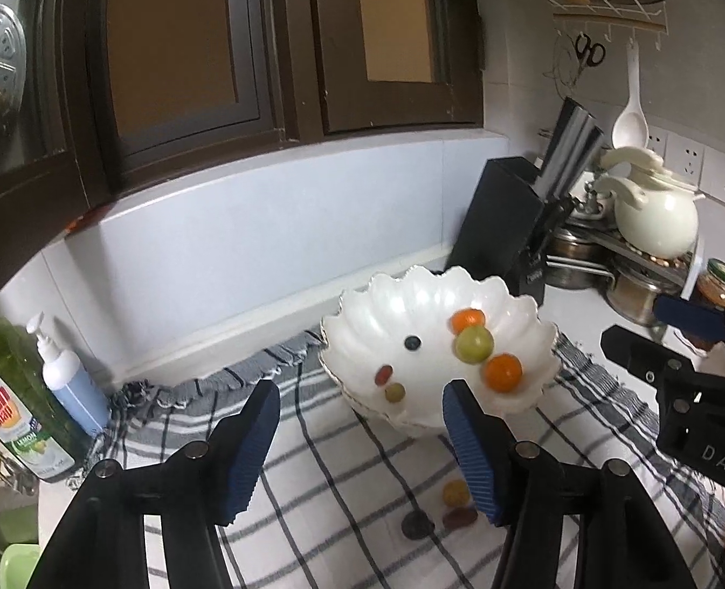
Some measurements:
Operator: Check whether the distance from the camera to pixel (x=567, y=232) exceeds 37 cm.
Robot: Yes
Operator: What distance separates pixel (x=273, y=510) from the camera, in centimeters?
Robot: 26 cm
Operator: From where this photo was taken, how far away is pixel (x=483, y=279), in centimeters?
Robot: 49 cm
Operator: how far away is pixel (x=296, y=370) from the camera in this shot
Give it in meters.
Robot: 0.42 m
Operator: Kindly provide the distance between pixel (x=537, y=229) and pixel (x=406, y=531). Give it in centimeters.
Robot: 38 cm
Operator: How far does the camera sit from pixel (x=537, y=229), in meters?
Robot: 0.39 m
